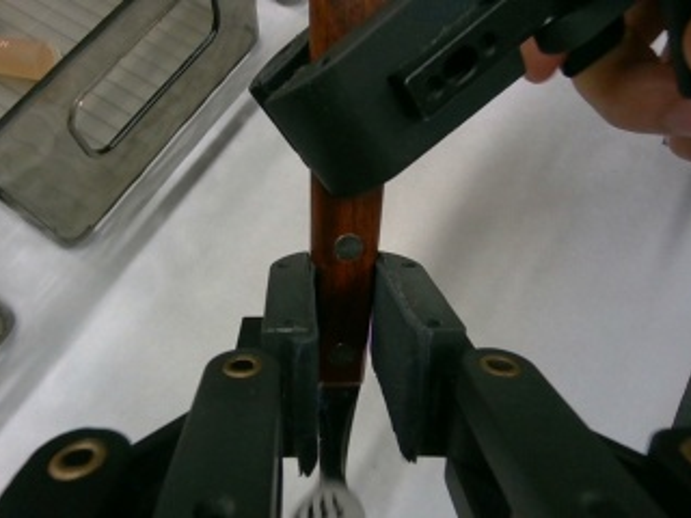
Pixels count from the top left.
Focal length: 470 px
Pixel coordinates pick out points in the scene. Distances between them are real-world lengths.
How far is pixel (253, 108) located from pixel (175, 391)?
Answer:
0.139 m.
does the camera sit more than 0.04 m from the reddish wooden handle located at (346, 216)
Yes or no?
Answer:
Yes.
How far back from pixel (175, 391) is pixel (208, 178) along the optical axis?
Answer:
0.034 m.
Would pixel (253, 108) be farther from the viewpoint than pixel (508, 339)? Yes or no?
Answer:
Yes.
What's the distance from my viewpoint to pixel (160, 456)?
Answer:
0.061 m.
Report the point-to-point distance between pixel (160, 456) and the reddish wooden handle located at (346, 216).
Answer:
0.047 m.
